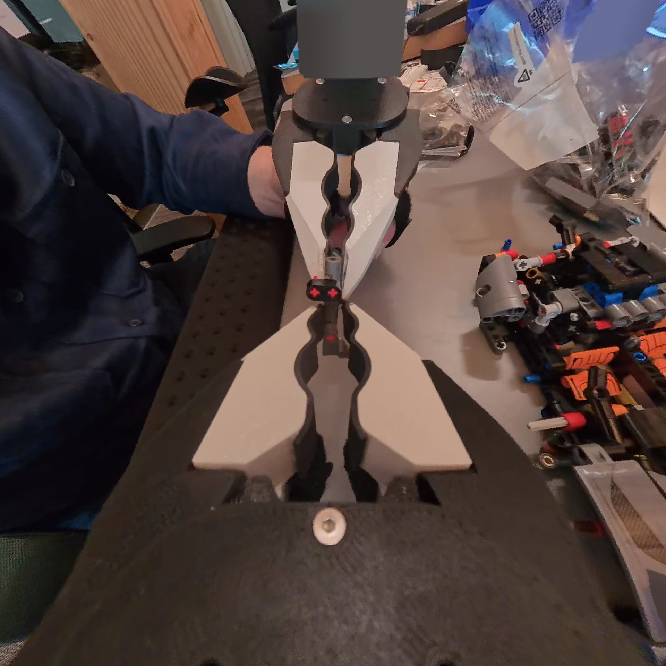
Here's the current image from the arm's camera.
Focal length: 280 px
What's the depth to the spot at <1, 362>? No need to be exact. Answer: 9 in
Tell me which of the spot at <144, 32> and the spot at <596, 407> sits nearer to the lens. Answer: the spot at <596, 407>
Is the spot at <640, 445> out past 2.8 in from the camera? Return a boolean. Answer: true
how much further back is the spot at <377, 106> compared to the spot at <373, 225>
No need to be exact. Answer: 1 in
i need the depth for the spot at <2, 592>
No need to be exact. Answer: 11 in
